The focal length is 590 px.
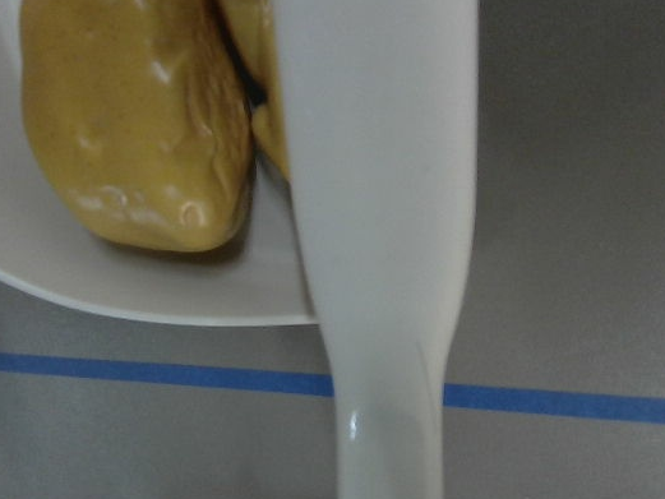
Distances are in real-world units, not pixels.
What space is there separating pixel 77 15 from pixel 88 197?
49 millimetres

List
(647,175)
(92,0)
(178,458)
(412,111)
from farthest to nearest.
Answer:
1. (178,458)
2. (647,175)
3. (92,0)
4. (412,111)

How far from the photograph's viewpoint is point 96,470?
291 millimetres

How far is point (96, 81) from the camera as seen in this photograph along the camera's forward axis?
16.1 centimetres

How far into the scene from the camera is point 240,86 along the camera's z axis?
0.582ft

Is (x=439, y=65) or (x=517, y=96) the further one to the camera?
(x=517, y=96)

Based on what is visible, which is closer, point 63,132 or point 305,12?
point 305,12

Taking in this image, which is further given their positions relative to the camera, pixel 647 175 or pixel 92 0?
pixel 647 175

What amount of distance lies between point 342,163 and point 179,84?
2.33 inches

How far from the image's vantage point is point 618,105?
17.8 cm

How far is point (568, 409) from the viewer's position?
0.699 feet

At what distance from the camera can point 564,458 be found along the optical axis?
0.721 ft

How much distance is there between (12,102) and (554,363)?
0.214m

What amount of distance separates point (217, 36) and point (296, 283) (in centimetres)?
7.9

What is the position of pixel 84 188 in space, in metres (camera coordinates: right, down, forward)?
(-0.071, -0.018, 0.170)

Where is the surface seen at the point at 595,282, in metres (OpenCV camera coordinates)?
(0.088, 0.011, 0.197)

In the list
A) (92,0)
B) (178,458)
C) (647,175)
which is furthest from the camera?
(178,458)

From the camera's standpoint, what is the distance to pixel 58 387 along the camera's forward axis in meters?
0.280

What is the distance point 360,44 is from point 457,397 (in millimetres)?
148

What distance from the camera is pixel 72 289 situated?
182mm

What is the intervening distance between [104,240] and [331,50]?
11.3 centimetres

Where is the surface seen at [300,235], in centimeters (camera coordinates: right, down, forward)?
(-0.8, -0.3, 13.9)

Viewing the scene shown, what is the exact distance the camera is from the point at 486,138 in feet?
0.629
